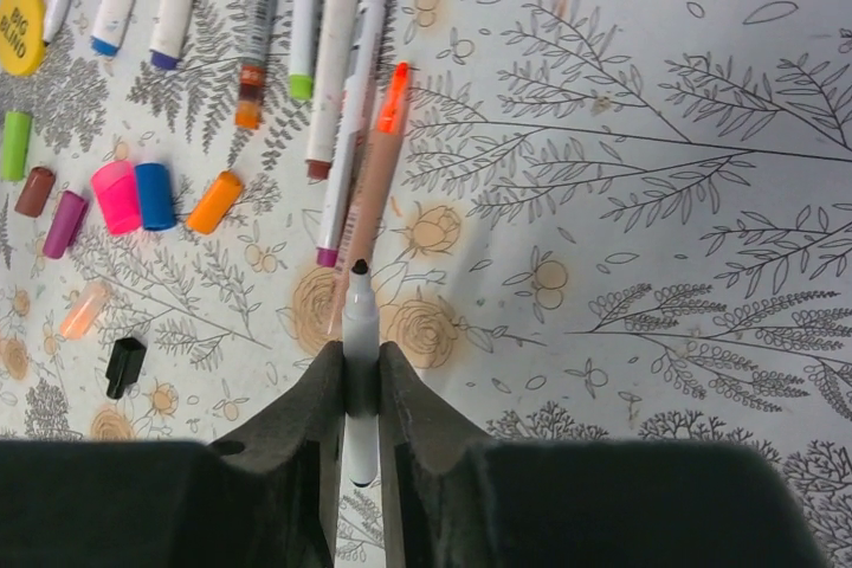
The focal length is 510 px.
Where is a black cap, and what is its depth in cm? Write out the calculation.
Position in the image: (130, 349)
Opposite edges: (115, 399), (132, 338)
Span in pixels = √((132 − 115)² + (399 − 338)²) = 63 px
Actual span ≈ 3.5 cm
Distance from the camera = focal length × actual span ÷ span in pixels = 510 × 3.5 ÷ 63 = 28.3 cm
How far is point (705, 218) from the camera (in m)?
0.150
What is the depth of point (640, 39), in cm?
15.4
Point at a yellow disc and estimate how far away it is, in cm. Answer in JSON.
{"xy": [18, 44], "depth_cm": 30.1}
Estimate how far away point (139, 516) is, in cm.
3.2
